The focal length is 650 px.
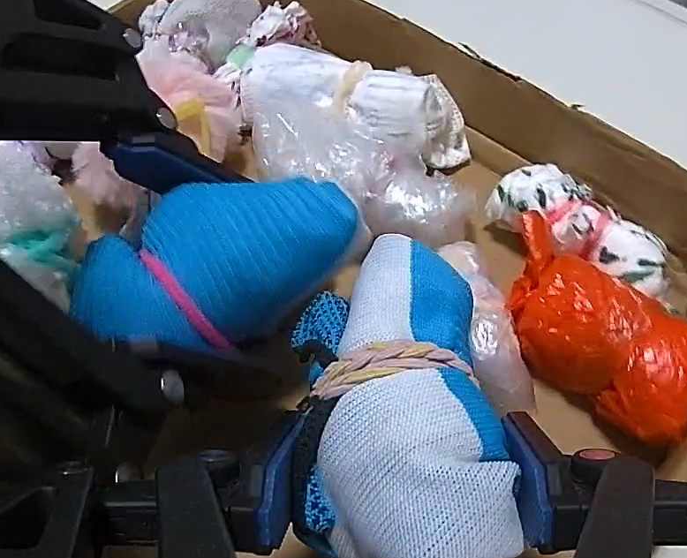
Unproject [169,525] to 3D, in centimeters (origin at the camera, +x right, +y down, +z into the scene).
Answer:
(-2.2, 3.1, 7.7)

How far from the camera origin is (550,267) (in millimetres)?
184

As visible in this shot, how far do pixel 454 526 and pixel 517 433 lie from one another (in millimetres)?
22

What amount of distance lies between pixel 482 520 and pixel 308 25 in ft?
0.731

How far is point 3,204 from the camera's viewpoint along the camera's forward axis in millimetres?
200

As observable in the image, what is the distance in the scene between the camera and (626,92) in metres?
0.291

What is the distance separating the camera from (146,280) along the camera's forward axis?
15.4cm

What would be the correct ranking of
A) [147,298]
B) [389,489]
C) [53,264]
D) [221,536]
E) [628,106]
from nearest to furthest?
[221,536] → [389,489] → [147,298] → [53,264] → [628,106]

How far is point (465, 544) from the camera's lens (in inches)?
3.97

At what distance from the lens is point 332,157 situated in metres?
0.212

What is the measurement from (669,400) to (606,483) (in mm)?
89

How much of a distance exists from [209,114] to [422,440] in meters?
0.159

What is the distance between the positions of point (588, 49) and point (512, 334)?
0.206 metres

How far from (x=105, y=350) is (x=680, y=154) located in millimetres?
254

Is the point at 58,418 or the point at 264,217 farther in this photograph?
the point at 264,217

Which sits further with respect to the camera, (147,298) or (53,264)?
(53,264)

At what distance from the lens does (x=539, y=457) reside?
0.102 m

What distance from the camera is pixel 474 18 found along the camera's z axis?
33.5cm

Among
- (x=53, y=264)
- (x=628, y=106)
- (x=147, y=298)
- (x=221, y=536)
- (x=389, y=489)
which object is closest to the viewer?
(x=221, y=536)

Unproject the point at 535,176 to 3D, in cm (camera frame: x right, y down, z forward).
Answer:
(6.2, -3.3, 20.5)

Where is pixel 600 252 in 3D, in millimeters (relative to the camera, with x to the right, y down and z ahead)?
(78, -8, 189)

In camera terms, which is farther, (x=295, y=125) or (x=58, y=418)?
(x=295, y=125)

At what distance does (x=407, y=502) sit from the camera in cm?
10.5
